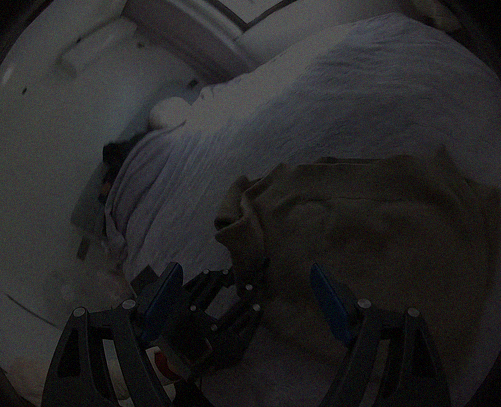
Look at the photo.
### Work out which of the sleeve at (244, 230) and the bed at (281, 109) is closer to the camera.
the sleeve

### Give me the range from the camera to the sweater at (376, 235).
16.7 cm

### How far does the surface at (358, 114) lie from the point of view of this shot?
25.5 cm

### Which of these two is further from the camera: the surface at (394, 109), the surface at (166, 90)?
the surface at (166, 90)

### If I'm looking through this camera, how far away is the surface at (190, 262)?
41.9 cm

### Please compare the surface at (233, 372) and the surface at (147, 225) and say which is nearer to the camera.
the surface at (233, 372)

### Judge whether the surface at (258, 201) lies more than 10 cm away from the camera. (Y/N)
Y

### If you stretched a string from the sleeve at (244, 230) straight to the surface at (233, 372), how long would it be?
18.3 cm

